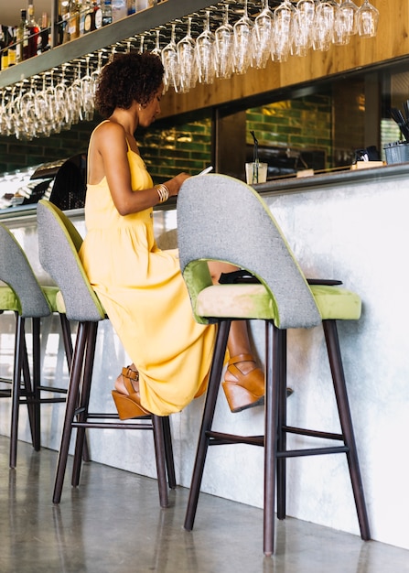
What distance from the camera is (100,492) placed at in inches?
123

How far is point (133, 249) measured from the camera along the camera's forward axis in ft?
9.86

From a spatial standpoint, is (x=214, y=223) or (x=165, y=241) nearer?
(x=214, y=223)

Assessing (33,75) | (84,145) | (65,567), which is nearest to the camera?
(65,567)

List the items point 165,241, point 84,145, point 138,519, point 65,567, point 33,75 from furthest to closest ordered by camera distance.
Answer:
point 84,145
point 33,75
point 165,241
point 138,519
point 65,567

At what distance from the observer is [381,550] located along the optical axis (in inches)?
94.2

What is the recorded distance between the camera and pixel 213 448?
3092mm

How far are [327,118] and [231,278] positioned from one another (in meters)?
4.41

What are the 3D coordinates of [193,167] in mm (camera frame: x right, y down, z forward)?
(-92, -1004, 7207)

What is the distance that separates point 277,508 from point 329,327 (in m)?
0.68

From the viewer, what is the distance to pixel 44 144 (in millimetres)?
6848

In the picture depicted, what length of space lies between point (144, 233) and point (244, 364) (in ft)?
2.01

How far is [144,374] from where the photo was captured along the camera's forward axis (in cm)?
290

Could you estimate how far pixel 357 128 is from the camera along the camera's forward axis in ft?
21.0

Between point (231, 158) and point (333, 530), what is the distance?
4.49m

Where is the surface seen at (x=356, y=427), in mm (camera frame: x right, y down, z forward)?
(458, 423, 2584)

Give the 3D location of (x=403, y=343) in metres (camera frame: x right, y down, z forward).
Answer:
(0.57, 0.16, 2.46)

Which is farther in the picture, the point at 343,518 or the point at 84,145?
the point at 84,145

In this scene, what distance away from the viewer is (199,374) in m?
2.94

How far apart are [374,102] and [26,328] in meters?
2.87

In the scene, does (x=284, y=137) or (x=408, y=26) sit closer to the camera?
(x=408, y=26)

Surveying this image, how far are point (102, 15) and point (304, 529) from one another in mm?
2886

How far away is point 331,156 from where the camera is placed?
6848 mm
